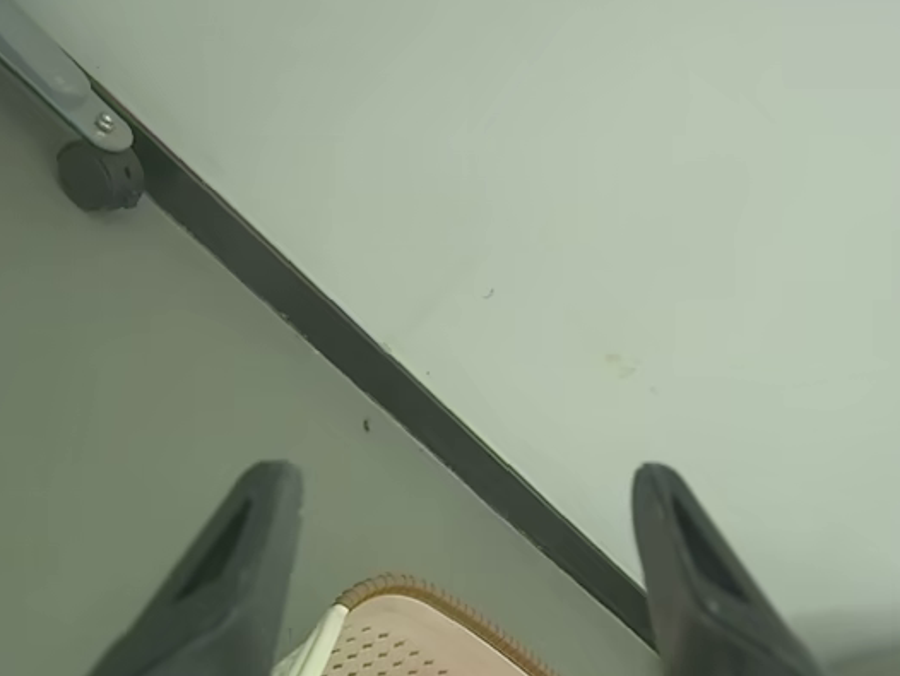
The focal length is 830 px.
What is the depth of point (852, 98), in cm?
54.6
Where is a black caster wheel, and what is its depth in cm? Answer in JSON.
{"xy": [100, 177], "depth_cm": 63.8}
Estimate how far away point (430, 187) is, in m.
0.654
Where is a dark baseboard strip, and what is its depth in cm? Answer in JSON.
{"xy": [183, 194], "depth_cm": 70.5}
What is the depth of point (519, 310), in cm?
69.9
